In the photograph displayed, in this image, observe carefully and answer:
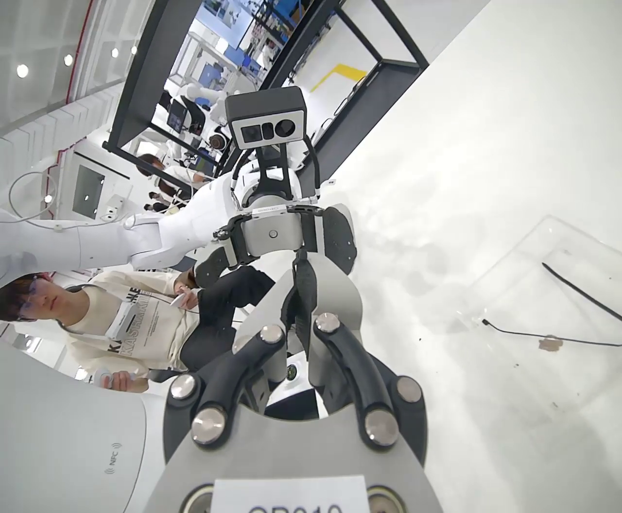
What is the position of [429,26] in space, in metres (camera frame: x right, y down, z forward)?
(0.834, -1.545, 1.401)

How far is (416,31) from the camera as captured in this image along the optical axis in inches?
58.49

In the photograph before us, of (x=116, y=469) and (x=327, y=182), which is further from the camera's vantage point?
(x=327, y=182)

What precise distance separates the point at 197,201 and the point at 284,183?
18.8cm

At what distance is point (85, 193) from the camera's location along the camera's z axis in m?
3.03

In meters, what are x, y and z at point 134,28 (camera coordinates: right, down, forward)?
(-2.607, -3.547, 3.196)

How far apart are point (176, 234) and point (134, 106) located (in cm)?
47.9

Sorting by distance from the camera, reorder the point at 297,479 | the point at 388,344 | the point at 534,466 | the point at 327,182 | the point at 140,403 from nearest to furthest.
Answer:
the point at 297,479 < the point at 534,466 < the point at 388,344 < the point at 140,403 < the point at 327,182

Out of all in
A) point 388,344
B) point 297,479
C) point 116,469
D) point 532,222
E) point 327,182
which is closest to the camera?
point 297,479

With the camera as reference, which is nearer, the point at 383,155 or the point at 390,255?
the point at 390,255

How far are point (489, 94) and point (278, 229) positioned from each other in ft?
0.99

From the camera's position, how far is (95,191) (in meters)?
3.04

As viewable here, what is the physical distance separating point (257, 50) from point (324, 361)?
4412mm

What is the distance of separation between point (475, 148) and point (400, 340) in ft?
0.76

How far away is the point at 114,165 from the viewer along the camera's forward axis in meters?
2.94

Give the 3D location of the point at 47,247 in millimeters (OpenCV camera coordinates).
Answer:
(-397, -17, 339)

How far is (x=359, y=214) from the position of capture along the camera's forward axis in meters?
0.37

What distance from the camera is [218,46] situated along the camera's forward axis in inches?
124.36

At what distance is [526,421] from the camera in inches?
5.88

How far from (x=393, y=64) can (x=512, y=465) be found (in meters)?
1.04

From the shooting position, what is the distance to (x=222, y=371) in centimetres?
6.8

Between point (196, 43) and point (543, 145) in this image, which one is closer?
point (543, 145)

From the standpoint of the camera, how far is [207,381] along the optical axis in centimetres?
6.9
